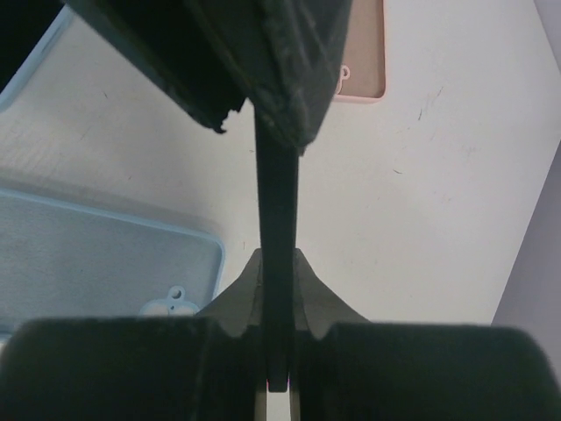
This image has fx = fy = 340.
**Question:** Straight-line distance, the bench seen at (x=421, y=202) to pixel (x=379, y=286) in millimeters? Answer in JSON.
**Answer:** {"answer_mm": 102}

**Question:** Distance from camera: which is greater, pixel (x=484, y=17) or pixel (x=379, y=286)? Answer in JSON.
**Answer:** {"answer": "pixel (x=484, y=17)"}

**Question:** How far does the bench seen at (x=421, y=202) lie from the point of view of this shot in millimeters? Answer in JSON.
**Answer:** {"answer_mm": 361}

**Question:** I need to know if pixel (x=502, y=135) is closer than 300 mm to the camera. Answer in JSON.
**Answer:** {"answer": false}

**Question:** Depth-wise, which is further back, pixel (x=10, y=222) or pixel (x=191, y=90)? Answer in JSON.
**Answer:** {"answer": "pixel (x=10, y=222)"}

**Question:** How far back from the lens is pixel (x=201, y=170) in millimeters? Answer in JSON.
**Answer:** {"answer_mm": 228}

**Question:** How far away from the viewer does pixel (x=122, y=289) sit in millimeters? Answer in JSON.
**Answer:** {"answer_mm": 204}

